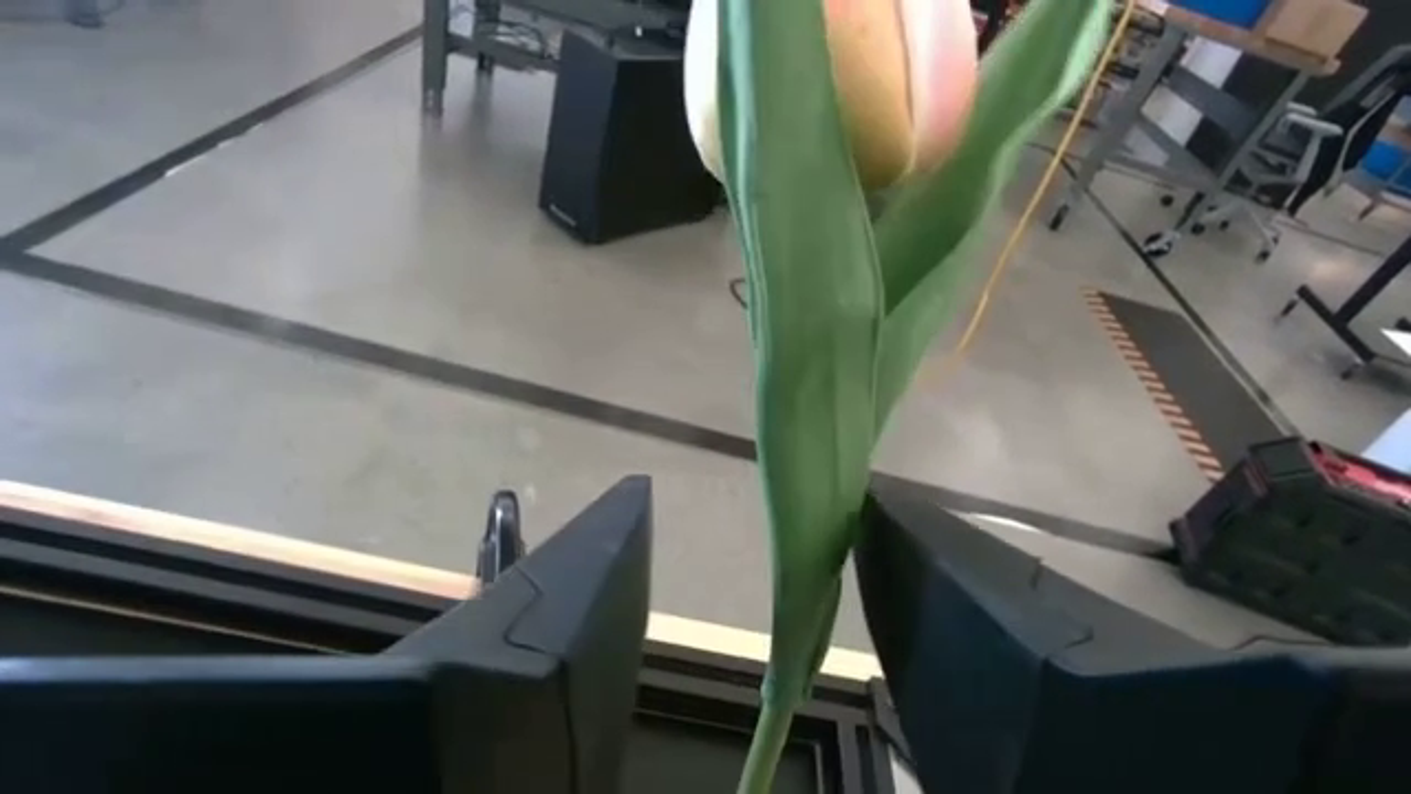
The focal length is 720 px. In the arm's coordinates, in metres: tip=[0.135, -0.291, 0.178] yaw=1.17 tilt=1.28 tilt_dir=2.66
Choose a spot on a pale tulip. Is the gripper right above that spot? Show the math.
Pale tulip: at (885, 89)
Spot straight below the gripper: (770, 512)
Error right in the picture ≈ -0.005 m, ignoring height (the point only appears right of the landing spot because of the viewpoint)
Error up in the picture ≈ 0.007 m
Picture right, in the arm's axes = (cos(yaw), sin(yaw)) = (cos(1.17), sin(1.17)) = (0.390, 0.921)
Picture up, in the arm's axes = (-sin(yaw), cos(yaw)) = (-0.921, 0.390)
Move = error right * picture right + error up * picture up = -0.005 * (0.390, 0.921) + 0.007 * (-0.921, 0.390) = (-0.008, -0.002) m
Target = tip + move = (0.135, -0.291) + (-0.008, -0.002) = (0.127, -0.293) m
Length of the move = sqrt((-0.008)^2 + (-0.002)^2) = 0.008 m
Lined up (within 0.02 m)? 0.008 < 0.02, so yes
